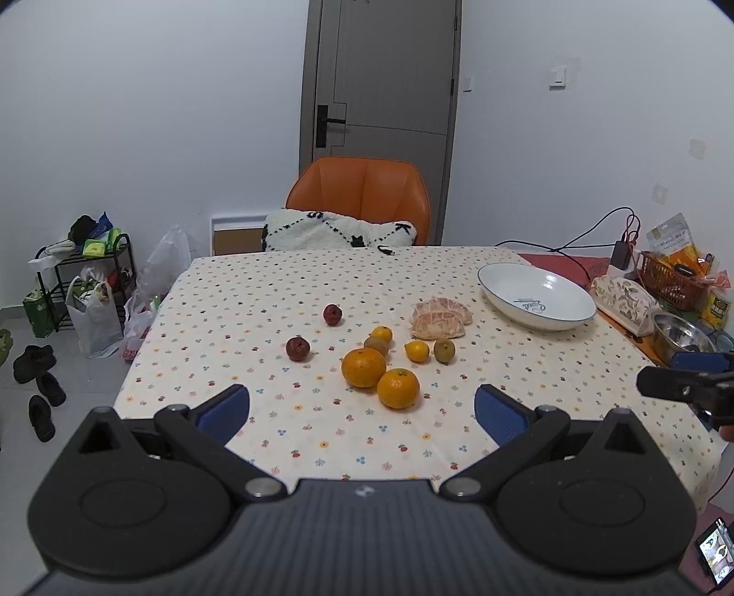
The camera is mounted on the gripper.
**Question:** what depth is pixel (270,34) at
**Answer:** approx. 4 feet

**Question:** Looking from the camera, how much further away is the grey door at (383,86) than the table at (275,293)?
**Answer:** approx. 4 feet

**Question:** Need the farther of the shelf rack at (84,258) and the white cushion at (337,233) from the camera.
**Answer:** the shelf rack

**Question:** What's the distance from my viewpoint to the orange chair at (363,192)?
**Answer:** approx. 4 feet

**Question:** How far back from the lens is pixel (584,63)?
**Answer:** approx. 3 feet

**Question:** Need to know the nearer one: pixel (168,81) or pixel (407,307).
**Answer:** pixel (407,307)

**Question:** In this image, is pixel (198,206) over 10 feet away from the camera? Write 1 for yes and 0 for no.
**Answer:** 0

